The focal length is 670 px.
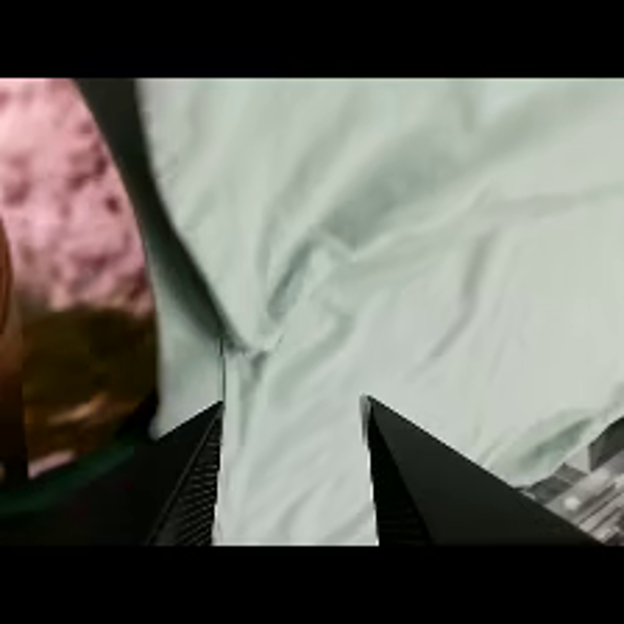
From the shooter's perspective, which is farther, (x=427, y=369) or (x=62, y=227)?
(x=427, y=369)

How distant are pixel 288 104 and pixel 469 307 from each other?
0.510ft

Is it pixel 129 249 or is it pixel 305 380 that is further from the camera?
pixel 305 380

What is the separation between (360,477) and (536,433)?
160mm

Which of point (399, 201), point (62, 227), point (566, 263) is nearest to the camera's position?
point (62, 227)

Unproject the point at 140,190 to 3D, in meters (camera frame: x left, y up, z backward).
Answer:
(0.043, 0.038, -0.192)

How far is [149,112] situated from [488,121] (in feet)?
0.47

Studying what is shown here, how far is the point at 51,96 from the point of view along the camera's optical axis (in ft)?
0.55

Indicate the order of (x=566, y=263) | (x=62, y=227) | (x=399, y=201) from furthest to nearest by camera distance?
(x=566, y=263) → (x=399, y=201) → (x=62, y=227)

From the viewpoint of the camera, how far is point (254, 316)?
0.24 m

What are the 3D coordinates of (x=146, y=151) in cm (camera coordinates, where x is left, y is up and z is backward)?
(4.0, 4.8, -18.7)

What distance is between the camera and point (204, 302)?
0.23m

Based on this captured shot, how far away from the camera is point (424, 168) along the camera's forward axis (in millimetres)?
256

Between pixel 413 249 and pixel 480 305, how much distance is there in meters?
0.07

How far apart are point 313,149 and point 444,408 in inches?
7.27

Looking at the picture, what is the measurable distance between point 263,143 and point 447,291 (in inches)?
5.15

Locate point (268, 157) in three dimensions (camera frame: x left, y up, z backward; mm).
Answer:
(7, 53, -213)

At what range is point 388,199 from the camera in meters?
0.25

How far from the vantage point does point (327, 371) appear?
0.28 meters

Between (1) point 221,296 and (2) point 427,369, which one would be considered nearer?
(1) point 221,296

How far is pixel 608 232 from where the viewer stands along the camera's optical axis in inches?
14.27

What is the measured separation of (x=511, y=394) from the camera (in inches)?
15.40

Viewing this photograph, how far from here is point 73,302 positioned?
7.78 inches
